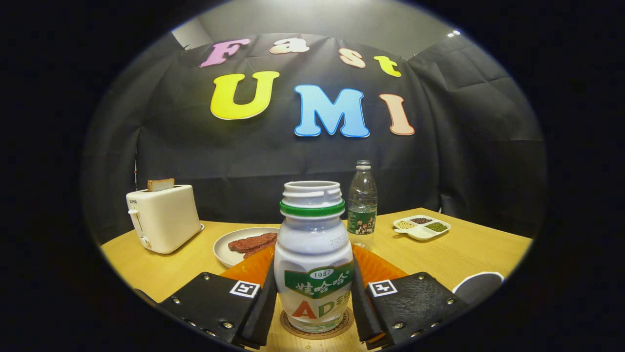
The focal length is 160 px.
### The divided dish near [422, 227] is how far from the camera? Answer in centimeters. Number only.
34.3

### i need the depth for the orange plate near [381, 267]
Answer in centimeters. Number only.
9.1

### Need depth of pixel [444, 121] from the camera. Answer in centimeters. Number only.
68.4

### how far away is pixel [410, 79] from the divided dish near [422, 227]
Answer in centimeters. Number only.
109.6

### How far off is pixel [410, 79] from whoever took this picture? Answer in centimeters. Number only.
73.9

